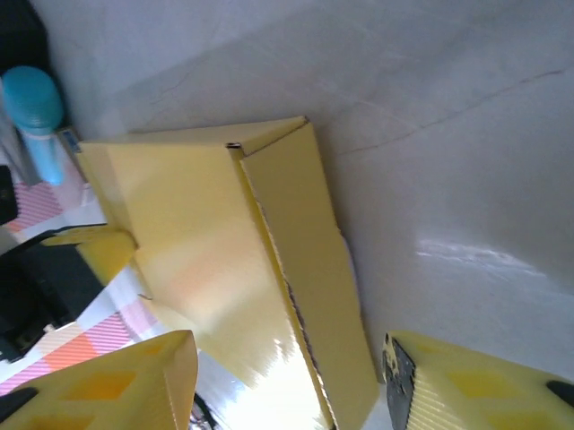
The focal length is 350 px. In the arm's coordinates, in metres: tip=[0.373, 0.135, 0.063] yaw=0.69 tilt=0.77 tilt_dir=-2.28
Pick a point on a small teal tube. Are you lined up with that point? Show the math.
Small teal tube: pixel (36, 112)
Spot straight below the gripper: (391, 254)
Gap right in the picture ≈ -0.329 m
Gap up in the picture ≈ -0.007 m (measured parallel to the ground, though from here the point appears above the landing spot)
Picture right, in the arm's axes = (cos(yaw), sin(yaw)) = (cos(0.69), sin(0.69)) = (0.771, 0.637)
Picture up, in the arm's axes = (-sin(yaw), cos(yaw)) = (-0.637, 0.771)
Move = gap right × picture right + gap up × picture up = -0.329 × (0.771, 0.637) + (-0.007) × (-0.637, 0.771) = (-0.249, -0.215) m
New position = tip + move = (0.373, 0.135) + (-0.249, -0.215) = (0.124, -0.080) m
Distance to move = √((-0.249)² + (-0.215)²) = 0.329 m
Lined up (within 0.02 m)? 0.329 ≥ 0.02, so no
